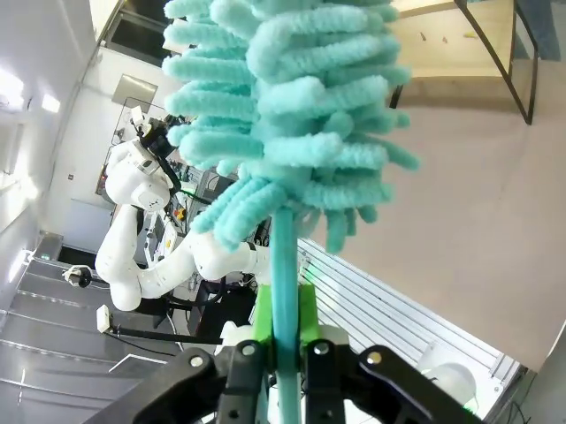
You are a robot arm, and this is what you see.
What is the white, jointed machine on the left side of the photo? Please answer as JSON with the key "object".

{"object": "robot arm"}

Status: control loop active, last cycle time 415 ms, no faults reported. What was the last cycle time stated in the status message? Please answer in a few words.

415 ms

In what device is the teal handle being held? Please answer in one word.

Gripper

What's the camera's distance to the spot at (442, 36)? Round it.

Its depth is about 0.5 metres.

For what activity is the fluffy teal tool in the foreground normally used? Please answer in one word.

Dusting

